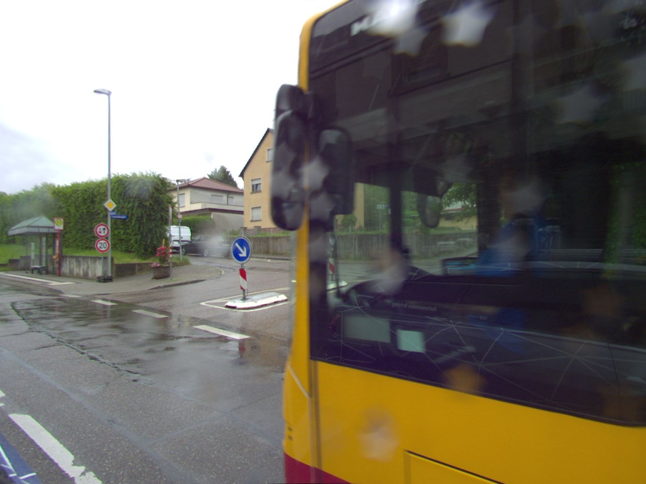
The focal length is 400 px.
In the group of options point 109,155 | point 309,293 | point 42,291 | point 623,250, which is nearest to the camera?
point 623,250

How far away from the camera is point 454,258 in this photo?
2187 cm

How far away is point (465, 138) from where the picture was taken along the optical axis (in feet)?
20.5

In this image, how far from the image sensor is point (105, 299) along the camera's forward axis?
12015mm

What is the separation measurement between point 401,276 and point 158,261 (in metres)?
11.9

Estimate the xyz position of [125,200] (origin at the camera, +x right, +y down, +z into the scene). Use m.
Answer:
(-9.79, -2.03, 19.77)

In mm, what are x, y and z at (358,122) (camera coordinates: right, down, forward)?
(158, -519, 1804)

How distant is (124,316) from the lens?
2038cm

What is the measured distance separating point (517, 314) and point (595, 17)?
731 cm

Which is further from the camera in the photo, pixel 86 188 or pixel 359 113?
pixel 86 188

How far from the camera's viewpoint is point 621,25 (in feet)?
3.72

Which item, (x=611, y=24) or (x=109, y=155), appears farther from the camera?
(x=109, y=155)

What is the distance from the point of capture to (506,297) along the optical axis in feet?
29.5

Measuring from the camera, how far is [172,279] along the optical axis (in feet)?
51.3

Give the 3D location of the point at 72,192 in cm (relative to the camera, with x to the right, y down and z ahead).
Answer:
(-1535, -299, 2440)

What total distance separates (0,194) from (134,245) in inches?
1096

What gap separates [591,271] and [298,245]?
23.4 meters

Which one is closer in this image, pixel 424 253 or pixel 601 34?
pixel 601 34

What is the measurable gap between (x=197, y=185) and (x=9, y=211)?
19329 millimetres

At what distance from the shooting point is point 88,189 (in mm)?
23146

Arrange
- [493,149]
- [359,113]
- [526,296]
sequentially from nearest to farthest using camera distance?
[359,113]
[493,149]
[526,296]

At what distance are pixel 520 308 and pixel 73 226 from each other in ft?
87.9

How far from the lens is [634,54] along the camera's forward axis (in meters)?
1.17
